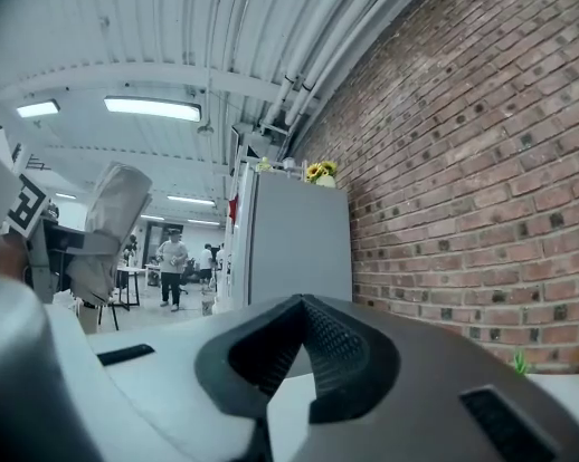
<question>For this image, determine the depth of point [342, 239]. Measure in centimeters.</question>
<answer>84.0</answer>
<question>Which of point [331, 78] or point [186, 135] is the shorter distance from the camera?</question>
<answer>point [331, 78]</answer>
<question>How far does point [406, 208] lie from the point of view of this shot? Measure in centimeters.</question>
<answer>61.6</answer>
